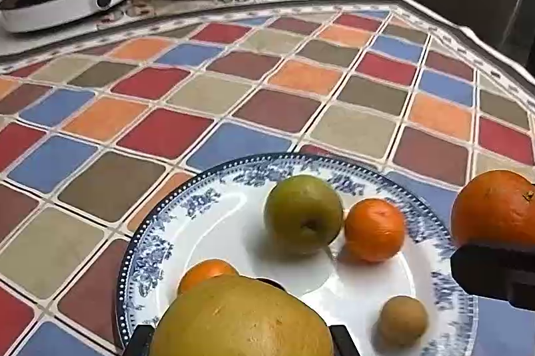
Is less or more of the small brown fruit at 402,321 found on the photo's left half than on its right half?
less
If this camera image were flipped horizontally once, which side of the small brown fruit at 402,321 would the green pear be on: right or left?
right
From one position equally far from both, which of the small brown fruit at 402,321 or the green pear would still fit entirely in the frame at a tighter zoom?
the small brown fruit
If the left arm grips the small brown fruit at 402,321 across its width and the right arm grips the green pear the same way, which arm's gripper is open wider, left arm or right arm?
right arm
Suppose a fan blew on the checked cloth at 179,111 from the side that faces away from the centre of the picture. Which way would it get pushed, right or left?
right
